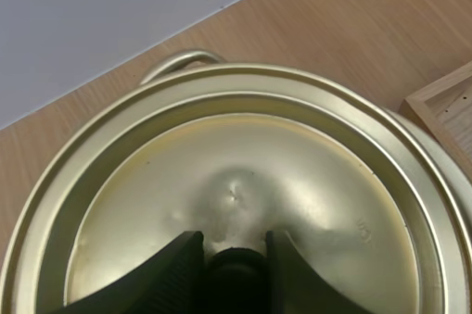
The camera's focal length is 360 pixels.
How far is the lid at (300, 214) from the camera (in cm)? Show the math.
Physical span ≈ 16.1 cm
Endpoints: (37, 185), (470, 233)
Span in pixels = √((470 − 37)² + (233 − 185)²) = 436 px
Distance = focal length × physical span ÷ span in pixels = 360 × 16.1 ÷ 436 = 13.3 cm
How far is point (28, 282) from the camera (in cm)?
12.9
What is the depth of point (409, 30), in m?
0.258
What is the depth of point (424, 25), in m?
0.258
